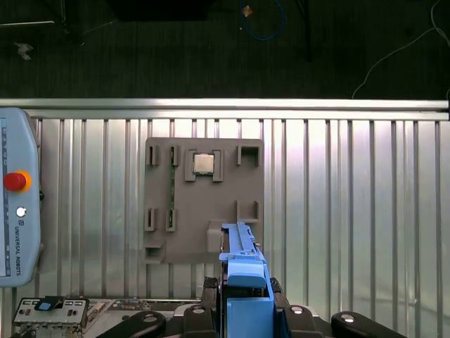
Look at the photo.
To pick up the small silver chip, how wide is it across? 0.033m
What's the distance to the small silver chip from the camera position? 0.471m
